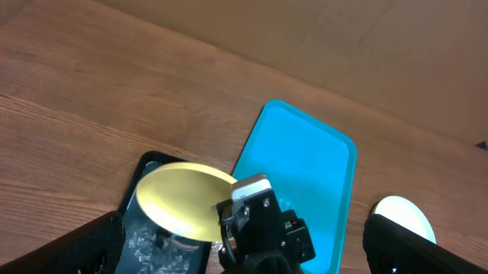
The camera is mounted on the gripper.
Operator: I want to know the distance between the gripper fingertips and the held plate at 183,202. (in cm) A rough figure will do.
Robot: 32 centimetres
